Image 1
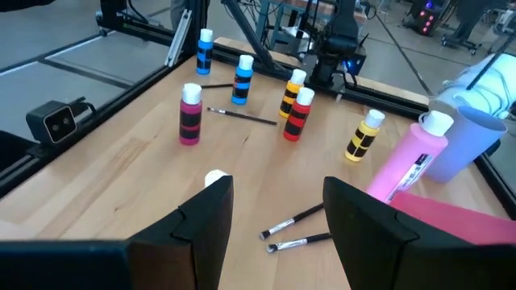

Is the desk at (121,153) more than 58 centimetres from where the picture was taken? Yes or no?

no

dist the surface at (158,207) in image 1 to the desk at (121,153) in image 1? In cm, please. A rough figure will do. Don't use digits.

twelve centimetres

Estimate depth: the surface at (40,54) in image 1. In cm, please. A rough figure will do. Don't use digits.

two hundred twelve centimetres

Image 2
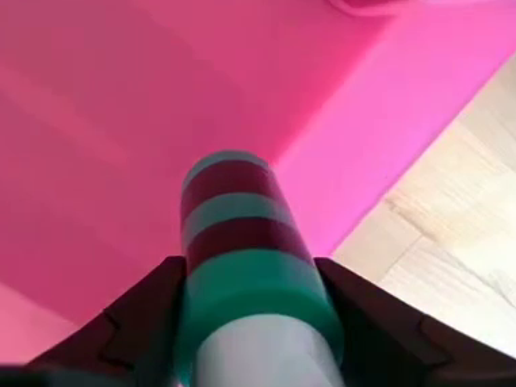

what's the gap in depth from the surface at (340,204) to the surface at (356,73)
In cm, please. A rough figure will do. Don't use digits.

five centimetres

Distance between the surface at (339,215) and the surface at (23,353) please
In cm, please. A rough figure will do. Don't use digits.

eighteen centimetres

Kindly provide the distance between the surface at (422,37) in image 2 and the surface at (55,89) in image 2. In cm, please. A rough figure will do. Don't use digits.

fifteen centimetres

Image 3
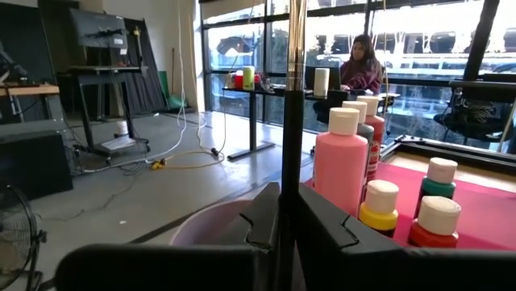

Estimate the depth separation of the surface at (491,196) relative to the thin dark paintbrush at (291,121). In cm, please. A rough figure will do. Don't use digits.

twenty-two centimetres

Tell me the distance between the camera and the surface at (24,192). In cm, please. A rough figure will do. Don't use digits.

one hundred ninety-six centimetres

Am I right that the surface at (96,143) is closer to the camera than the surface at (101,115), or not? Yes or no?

yes

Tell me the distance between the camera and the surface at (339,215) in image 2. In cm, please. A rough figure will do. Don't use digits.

fourteen centimetres

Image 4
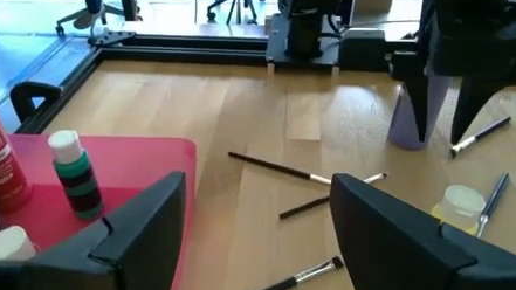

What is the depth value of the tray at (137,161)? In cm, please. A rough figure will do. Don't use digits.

forty-one centimetres

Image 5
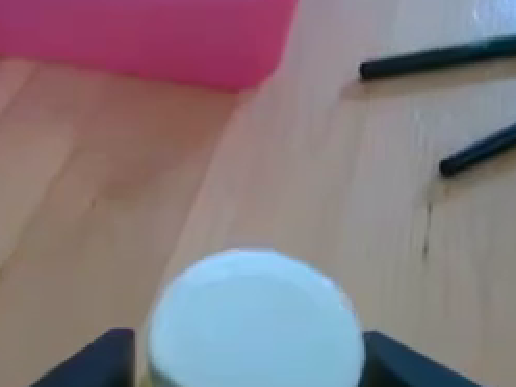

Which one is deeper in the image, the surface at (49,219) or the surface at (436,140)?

the surface at (436,140)

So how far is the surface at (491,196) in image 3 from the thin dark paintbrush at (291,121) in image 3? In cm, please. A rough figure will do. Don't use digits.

thirty-five centimetres

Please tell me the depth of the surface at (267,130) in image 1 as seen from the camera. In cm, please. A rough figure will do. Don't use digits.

fifty-one centimetres

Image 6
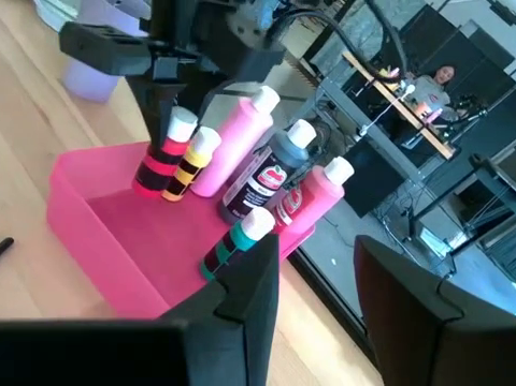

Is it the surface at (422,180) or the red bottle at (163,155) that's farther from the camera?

the surface at (422,180)

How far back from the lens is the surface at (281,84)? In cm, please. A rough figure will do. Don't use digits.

three hundred eighty-three centimetres

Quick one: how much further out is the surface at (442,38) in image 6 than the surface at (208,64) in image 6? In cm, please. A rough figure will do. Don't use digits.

three hundred sixteen centimetres

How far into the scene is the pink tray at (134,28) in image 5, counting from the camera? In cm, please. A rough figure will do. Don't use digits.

twenty-four centimetres

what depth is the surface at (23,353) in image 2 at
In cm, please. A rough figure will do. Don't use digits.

twenty-one centimetres

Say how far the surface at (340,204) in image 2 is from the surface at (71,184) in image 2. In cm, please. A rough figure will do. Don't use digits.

twelve centimetres

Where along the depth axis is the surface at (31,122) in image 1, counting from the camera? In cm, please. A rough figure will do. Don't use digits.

thirty-four centimetres

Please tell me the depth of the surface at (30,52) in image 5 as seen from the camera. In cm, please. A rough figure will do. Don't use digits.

twenty-six centimetres

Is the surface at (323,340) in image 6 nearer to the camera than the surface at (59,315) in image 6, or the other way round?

the surface at (59,315) in image 6

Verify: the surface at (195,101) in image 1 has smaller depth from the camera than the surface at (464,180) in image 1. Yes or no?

yes

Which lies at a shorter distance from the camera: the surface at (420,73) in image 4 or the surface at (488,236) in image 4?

the surface at (420,73) in image 4

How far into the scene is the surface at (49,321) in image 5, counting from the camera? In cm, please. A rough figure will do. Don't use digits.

nineteen centimetres

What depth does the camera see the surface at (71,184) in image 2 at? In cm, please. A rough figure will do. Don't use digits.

nineteen centimetres

